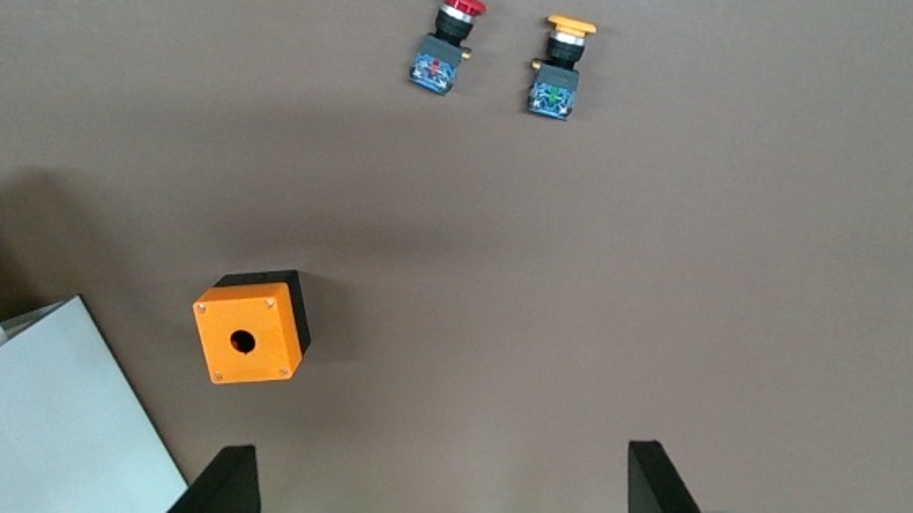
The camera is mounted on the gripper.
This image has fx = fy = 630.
on the wrist cam picture how far up or down is the red-capped button from where the fingers aim
Tell me briefly.
Answer: Move 0.19 m up.
I need the approach-axis distance from the fingertips to the red-capped button. Tell me briefly.
Answer: Something like 0.34 m.
